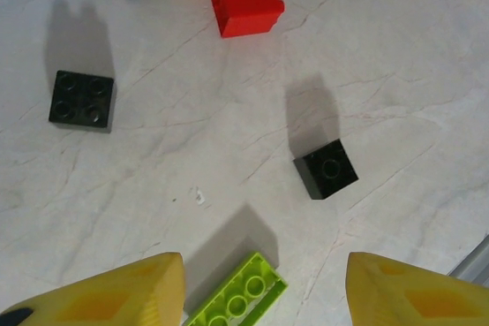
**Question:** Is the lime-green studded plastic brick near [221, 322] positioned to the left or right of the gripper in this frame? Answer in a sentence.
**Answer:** Aligning the TCP with the lime-green studded plastic brick near [221, 322] requires a shift to the left.

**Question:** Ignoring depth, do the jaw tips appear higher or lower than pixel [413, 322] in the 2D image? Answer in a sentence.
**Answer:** In the 2D image, the jaw tips appear higher than pixel [413, 322].

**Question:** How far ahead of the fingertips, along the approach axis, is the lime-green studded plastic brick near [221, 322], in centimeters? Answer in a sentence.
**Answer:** Only counting the approach direction, the lime-green studded plastic brick near [221, 322] is forward of the fingertip plane by 7.3 cm.

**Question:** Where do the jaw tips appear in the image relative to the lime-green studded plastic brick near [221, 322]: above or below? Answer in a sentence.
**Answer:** In the image, the jaw tips are above the lime-green studded plastic brick near [221, 322].

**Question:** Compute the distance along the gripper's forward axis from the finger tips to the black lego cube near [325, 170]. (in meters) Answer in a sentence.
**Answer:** To be level with the black lego cube near [325, 170], the gripper must still advance 0.136 m.

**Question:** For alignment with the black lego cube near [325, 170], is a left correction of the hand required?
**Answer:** no

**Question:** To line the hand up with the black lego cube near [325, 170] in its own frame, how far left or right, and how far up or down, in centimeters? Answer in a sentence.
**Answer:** The in-plane displacement from the gripper axis to the black lego cube near [325, 170] amounts to 4.2 cm right and 5.0 cm down.

